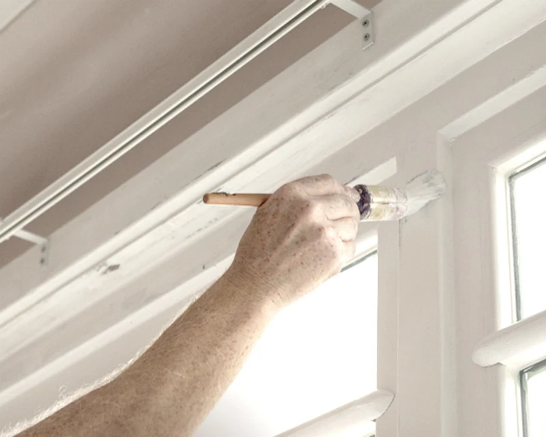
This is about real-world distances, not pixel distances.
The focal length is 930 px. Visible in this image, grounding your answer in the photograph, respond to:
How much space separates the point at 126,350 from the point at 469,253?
2.46 ft

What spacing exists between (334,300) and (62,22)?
67 cm

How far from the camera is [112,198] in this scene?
171cm

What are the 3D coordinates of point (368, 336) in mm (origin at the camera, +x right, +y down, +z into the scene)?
(138, 170, 1338)

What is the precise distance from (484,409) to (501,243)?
0.21 meters

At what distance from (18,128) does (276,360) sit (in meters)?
0.71

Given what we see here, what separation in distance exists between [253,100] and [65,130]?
46 cm

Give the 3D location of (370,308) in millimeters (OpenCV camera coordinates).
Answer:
(140, 129, 1334)

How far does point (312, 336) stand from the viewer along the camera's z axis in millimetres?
1418

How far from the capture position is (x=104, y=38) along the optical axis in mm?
1586

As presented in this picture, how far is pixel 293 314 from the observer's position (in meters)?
1.40

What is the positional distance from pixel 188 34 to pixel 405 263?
620 millimetres

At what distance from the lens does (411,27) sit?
48.9 inches

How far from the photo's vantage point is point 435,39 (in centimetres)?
123

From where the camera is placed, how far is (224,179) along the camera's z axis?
1500mm

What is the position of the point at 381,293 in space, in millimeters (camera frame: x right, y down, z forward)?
(138, 96, 1188)

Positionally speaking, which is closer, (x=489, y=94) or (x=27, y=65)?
(x=489, y=94)

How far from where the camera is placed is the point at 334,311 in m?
1.38

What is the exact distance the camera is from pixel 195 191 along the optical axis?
59.8 inches

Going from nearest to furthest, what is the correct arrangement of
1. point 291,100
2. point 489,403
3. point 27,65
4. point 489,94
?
point 489,403 < point 489,94 < point 291,100 < point 27,65

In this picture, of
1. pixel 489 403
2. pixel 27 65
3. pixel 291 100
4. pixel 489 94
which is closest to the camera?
pixel 489 403

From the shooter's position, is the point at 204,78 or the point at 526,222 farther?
the point at 204,78

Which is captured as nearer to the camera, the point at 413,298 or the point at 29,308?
the point at 413,298
